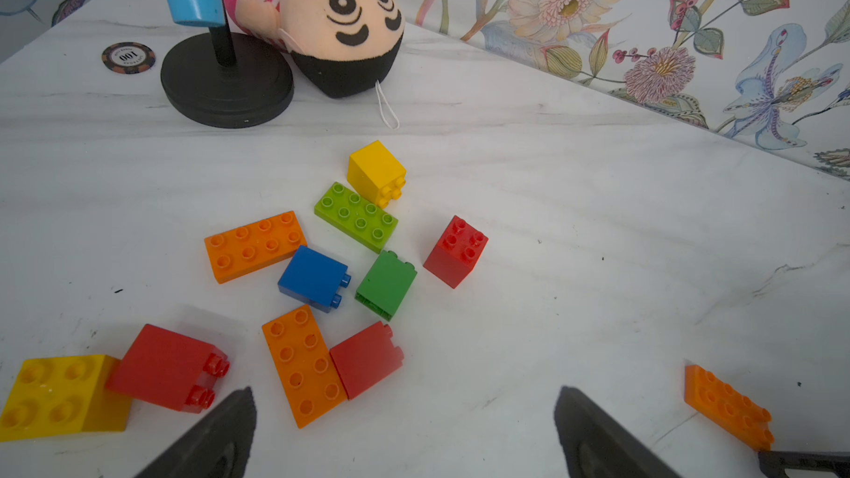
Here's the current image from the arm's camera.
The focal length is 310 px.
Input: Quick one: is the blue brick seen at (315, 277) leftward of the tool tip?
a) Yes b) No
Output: a) Yes
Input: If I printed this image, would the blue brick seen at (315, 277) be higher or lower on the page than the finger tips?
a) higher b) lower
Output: a) higher
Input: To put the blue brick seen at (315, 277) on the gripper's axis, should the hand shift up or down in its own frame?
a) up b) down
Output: b) down
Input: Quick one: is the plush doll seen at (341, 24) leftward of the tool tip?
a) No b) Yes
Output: b) Yes
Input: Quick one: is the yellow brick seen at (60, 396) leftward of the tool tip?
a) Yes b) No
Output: a) Yes
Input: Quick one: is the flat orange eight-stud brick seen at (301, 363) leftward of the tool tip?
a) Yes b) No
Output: a) Yes
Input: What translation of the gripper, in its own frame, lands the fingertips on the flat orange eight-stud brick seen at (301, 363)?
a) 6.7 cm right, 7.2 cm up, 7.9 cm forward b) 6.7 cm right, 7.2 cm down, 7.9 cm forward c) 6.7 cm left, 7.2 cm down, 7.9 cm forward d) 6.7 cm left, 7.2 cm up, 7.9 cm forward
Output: c) 6.7 cm left, 7.2 cm down, 7.9 cm forward
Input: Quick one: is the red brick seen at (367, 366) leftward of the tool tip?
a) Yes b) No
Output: a) Yes
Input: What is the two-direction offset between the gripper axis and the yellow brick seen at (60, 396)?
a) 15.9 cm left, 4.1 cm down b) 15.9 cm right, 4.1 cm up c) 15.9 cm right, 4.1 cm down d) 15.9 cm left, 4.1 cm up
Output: a) 15.9 cm left, 4.1 cm down
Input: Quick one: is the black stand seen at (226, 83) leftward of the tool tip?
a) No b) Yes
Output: b) Yes
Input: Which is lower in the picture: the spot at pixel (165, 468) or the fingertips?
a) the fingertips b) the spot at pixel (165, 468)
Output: b) the spot at pixel (165, 468)
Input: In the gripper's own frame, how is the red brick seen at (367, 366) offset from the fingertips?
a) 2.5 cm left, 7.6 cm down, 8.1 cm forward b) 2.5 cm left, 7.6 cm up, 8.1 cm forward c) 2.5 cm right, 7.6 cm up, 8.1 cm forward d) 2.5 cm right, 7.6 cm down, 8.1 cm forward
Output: a) 2.5 cm left, 7.6 cm down, 8.1 cm forward
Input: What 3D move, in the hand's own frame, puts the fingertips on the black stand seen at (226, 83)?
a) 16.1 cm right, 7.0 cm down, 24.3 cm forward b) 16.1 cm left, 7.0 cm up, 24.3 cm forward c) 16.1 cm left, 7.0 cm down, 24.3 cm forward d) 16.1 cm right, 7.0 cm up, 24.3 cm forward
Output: b) 16.1 cm left, 7.0 cm up, 24.3 cm forward
